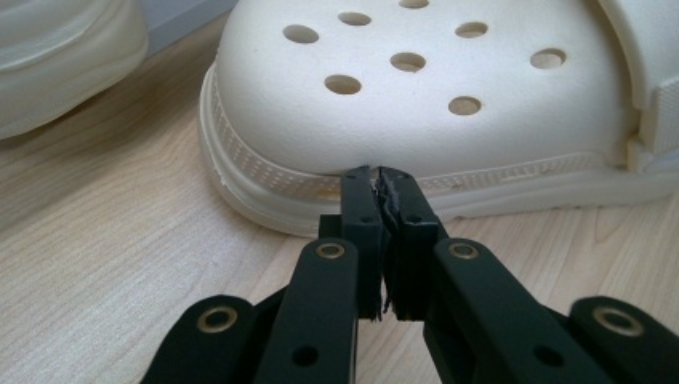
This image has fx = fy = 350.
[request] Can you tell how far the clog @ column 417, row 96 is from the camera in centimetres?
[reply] 10.9 cm.
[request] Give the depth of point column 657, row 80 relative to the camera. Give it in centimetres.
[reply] 10.5 cm.
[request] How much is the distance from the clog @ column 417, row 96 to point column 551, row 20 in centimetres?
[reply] 5.6 cm.
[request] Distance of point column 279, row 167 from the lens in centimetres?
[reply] 10.8 cm.
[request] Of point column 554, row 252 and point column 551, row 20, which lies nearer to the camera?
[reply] Point column 551, row 20.
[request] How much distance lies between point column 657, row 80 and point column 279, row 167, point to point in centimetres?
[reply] 11.8 cm.
